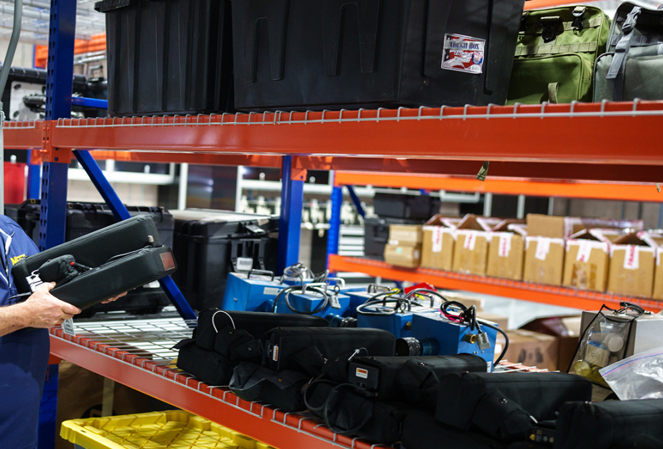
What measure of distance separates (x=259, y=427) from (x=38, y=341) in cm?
87

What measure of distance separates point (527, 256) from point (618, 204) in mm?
9321

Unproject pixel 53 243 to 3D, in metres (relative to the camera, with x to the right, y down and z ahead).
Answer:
(-1.12, 0.08, 2.93)

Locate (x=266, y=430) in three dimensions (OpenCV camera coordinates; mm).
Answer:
(-170, 535, 1901)

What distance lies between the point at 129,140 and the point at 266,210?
661 centimetres

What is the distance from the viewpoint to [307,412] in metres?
1.92

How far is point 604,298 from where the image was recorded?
4586mm

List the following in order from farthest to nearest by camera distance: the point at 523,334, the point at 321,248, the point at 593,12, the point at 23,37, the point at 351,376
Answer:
the point at 321,248 > the point at 23,37 > the point at 523,334 > the point at 593,12 > the point at 351,376

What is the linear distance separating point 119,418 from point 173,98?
1.29 m

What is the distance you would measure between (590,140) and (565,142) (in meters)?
0.05

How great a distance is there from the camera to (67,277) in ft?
7.07

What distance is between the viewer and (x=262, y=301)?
2776 millimetres

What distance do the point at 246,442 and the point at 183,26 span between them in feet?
4.96

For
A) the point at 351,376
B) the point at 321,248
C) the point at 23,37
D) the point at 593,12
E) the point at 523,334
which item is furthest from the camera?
the point at 321,248

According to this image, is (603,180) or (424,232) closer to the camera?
(603,180)

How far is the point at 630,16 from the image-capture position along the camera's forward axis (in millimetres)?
1900

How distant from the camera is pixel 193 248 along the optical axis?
3333 mm

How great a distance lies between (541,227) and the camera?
202 inches

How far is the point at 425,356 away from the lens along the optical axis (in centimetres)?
198

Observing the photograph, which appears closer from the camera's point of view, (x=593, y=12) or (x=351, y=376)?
(x=351, y=376)

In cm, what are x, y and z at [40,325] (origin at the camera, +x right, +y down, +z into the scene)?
(-85, 29, 210)

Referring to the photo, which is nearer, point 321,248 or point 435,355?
point 435,355

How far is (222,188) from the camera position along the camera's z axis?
8686 millimetres
